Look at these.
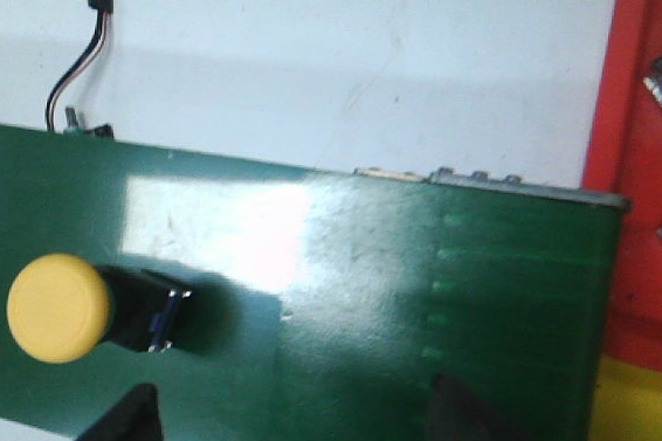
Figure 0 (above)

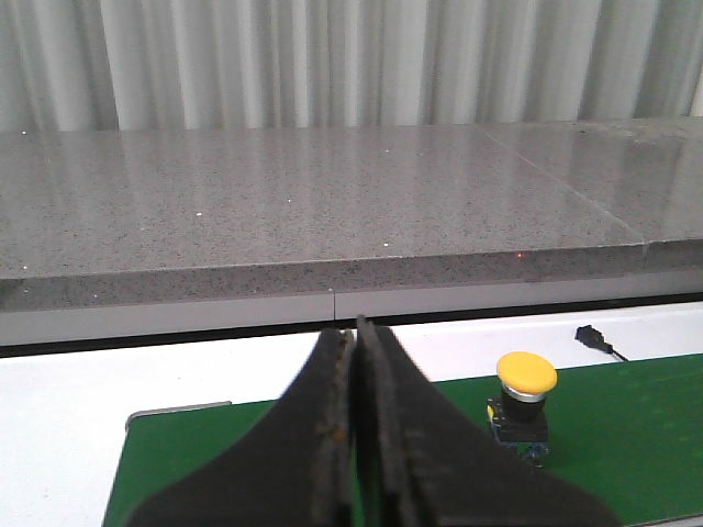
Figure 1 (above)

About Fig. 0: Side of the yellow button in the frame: left.
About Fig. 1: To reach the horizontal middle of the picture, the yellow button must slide left.
